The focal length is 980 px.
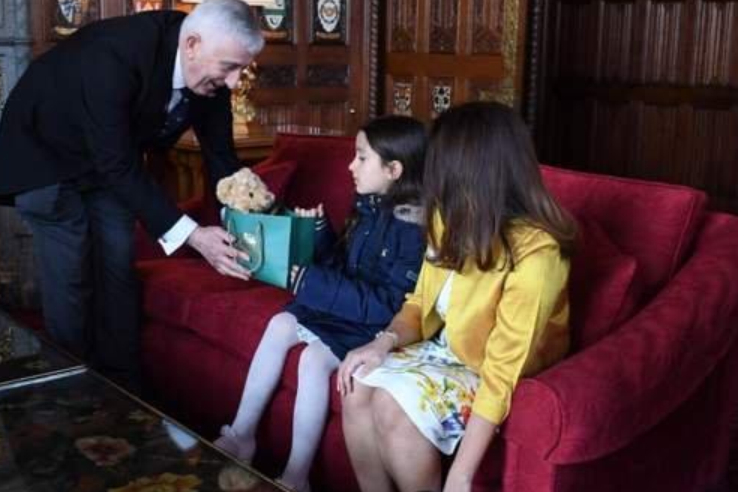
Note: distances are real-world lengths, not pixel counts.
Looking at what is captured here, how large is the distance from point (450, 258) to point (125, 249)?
4.26ft

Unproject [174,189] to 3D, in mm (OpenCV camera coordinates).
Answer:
(-941, -273, 4711)

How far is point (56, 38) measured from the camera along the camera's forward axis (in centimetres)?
415

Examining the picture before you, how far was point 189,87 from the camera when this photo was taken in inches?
104

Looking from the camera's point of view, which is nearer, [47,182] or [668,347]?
[668,347]

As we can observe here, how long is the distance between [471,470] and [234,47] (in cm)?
121

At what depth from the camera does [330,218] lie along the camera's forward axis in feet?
10.7

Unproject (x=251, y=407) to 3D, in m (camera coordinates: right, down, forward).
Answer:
(-0.30, 0.41, 2.50)

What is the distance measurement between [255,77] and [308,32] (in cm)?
44

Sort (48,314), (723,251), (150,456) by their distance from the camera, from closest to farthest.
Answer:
1. (150,456)
2. (723,251)
3. (48,314)

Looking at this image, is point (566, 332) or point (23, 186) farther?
point (23, 186)

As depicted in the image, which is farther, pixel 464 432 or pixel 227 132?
pixel 227 132

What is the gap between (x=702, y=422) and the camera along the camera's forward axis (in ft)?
7.73

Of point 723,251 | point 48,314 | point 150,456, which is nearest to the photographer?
point 150,456

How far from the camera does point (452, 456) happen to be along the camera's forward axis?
2.11m

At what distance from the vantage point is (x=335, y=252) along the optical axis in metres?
2.65

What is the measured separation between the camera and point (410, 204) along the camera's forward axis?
8.00ft

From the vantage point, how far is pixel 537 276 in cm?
189

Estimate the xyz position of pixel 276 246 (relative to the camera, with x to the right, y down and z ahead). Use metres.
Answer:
(-0.24, 0.00, 2.57)

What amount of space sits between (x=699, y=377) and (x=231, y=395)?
1.29 m

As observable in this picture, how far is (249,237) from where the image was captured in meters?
2.61

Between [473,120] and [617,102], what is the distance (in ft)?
14.4

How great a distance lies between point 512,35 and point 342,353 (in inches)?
117
